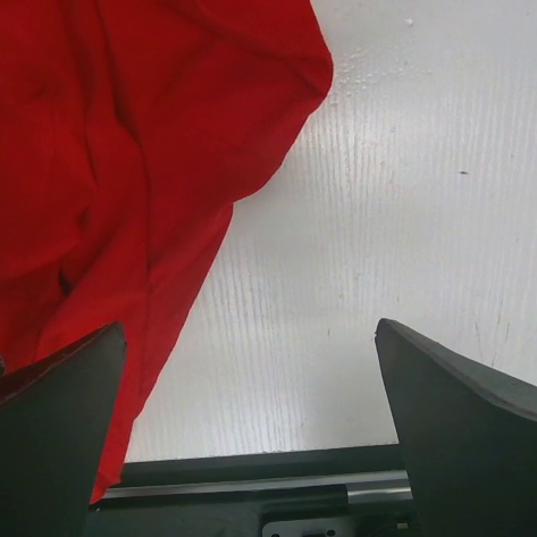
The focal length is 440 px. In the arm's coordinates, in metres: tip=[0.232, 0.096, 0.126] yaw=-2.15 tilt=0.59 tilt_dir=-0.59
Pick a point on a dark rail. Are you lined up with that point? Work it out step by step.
Dark rail: pixel (343, 477)
Going straight down, the gripper lands at: (251, 252)
Error right in the picture ≈ 0.065 m
Error up in the picture ≈ -0.169 m
Picture right, in the arm's axes = (cos(yaw), sin(yaw)) = (cos(-2.15), sin(-2.15)) = (-0.547, -0.837)
Picture up, in the arm's axes = (-sin(yaw), cos(yaw)) = (0.837, -0.547)
Move = error right × picture right + error up × picture up = 0.065 × (-0.547, -0.837) + (-0.169) × (0.837, -0.547) = (-0.177, 0.038) m
New position = tip + move = (0.232, 0.096) + (-0.177, 0.038) = (0.055, 0.134) m
Distance to move = √((-0.177)² + 0.038²) = 0.181 m
Lined up (within 0.02 m)? 0.181 ≥ 0.02, so no
